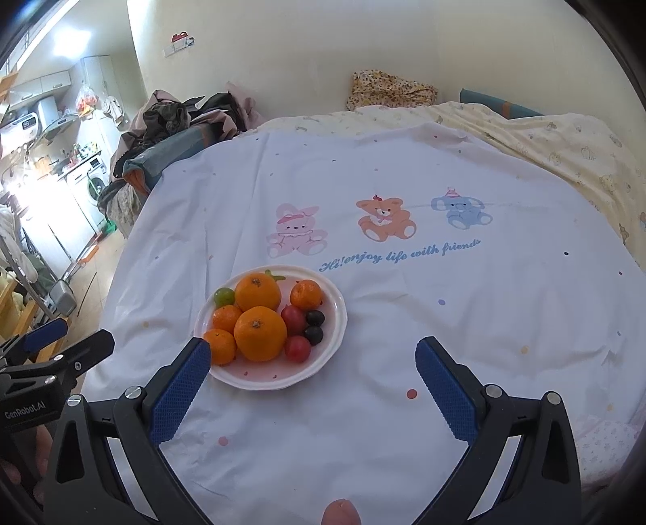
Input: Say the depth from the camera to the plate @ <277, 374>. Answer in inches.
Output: 10.3 inches
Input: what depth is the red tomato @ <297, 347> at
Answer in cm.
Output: 27.2 centimetres
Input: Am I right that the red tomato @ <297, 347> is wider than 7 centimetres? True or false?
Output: false
